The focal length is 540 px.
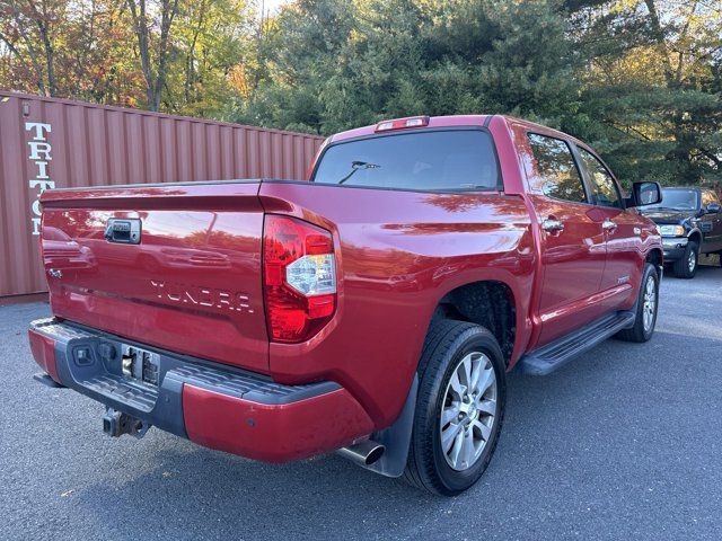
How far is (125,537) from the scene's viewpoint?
224 cm

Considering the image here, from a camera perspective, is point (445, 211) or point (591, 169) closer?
point (445, 211)

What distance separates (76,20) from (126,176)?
15.4m

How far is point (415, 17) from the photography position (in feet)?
51.5

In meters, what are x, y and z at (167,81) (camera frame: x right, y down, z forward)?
(-9.20, -8.99, 25.67)

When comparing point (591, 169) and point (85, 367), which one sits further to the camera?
point (591, 169)

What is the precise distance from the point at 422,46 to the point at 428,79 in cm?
144

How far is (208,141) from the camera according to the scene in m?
8.86

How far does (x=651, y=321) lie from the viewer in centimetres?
544

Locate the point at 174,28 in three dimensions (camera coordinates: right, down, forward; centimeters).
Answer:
(-843, -1093, 2438)

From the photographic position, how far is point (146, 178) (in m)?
8.12

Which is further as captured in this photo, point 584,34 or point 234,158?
point 584,34

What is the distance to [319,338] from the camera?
1.83 m

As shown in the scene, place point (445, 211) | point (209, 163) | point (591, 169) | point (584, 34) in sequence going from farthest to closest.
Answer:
point (584, 34)
point (209, 163)
point (591, 169)
point (445, 211)

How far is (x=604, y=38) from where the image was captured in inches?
683

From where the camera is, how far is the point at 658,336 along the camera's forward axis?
5.67 m

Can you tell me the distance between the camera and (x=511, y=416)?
350 centimetres

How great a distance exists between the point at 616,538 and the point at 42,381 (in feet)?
9.06

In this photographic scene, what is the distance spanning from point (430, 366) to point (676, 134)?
66.0 feet

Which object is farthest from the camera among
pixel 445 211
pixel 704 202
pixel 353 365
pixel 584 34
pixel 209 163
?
pixel 584 34

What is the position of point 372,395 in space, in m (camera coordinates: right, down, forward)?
(0.04, 0.47, 2.04)

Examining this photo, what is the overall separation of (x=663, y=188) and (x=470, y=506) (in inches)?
446

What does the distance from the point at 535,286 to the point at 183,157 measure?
6971 millimetres
